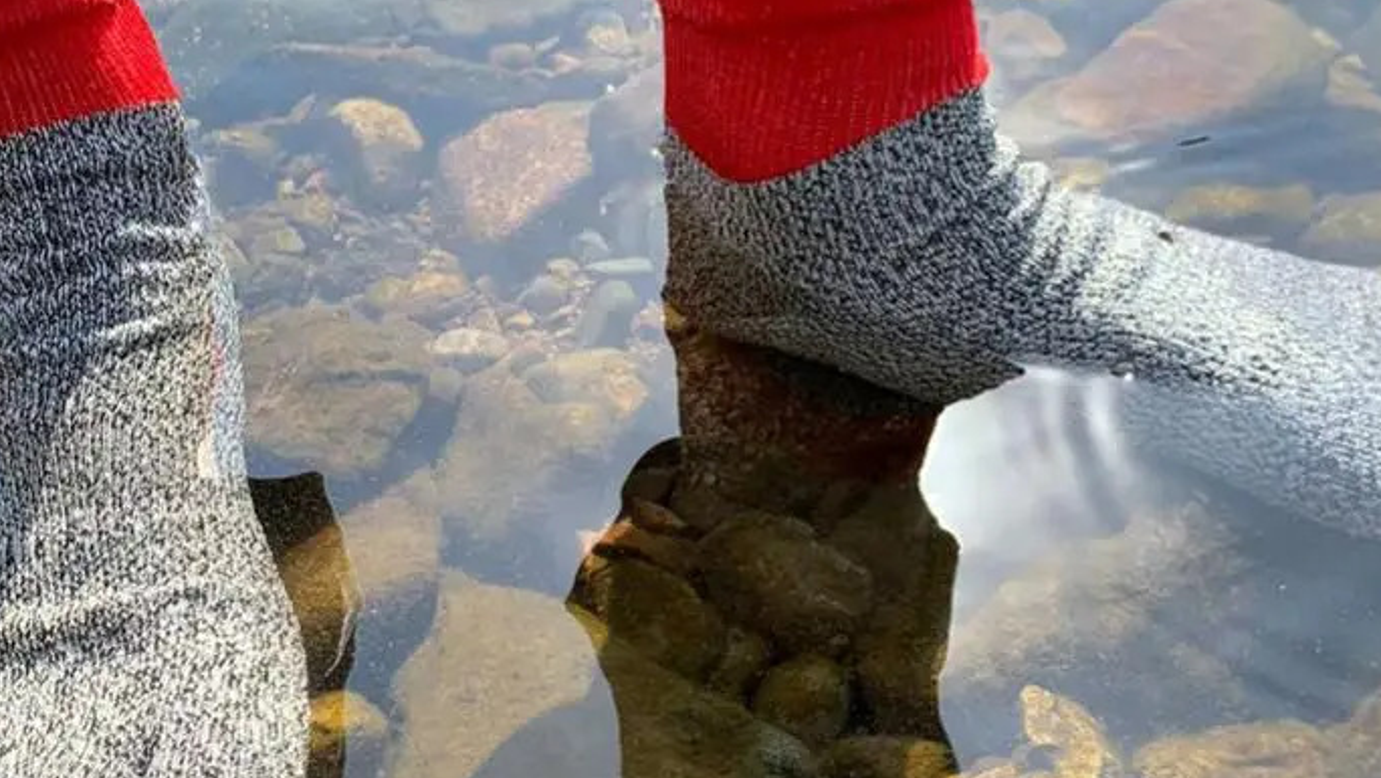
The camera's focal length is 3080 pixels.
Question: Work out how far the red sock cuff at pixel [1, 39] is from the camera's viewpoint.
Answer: 29 in from the camera.

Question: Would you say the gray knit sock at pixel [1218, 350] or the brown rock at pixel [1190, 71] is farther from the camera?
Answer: The brown rock is the farther one.

